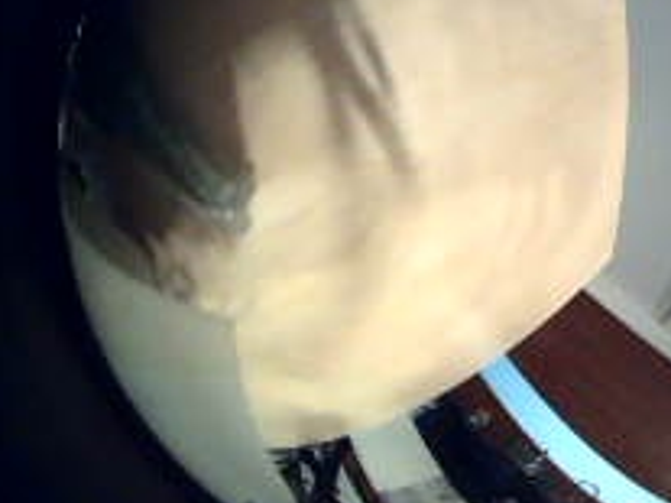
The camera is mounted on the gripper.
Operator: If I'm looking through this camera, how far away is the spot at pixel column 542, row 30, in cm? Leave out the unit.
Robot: 3.7
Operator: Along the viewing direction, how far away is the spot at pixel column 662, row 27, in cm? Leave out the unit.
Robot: 0.7
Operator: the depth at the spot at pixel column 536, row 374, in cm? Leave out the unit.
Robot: 103.8
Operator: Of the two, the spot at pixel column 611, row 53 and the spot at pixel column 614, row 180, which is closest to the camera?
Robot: spot at pixel column 611, row 53
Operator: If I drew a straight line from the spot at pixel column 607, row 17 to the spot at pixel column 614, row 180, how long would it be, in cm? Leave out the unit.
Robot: 11.3
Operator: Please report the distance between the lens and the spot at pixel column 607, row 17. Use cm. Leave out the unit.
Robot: 2.1
